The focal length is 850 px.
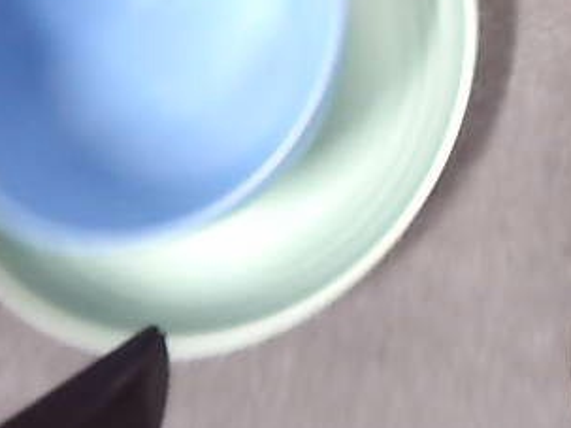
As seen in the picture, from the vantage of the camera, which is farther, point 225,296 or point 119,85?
point 119,85

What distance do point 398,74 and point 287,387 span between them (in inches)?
4.44

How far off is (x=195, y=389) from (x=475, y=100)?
13.7cm

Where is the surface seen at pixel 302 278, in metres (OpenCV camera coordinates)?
(0.006, 0.021, 0.284)

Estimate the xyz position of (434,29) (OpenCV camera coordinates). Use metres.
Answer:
(0.051, -0.064, 0.285)

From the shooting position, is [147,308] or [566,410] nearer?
[566,410]

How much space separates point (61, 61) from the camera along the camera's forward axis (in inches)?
12.60

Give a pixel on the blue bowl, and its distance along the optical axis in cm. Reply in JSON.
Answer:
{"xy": [129, 29], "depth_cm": 32.8}

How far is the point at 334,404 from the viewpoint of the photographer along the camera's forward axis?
11.11 inches

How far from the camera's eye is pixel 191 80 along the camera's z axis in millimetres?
320

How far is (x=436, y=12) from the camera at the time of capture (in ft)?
0.934

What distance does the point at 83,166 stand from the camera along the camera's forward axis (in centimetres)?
30.7

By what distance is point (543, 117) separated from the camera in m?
0.274

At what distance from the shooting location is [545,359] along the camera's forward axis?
0.860ft

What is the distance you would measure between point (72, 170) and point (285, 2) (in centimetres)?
9.6

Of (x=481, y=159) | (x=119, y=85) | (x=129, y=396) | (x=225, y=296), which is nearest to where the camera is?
(x=129, y=396)

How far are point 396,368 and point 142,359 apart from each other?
0.174 metres

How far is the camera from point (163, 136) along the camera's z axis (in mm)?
316
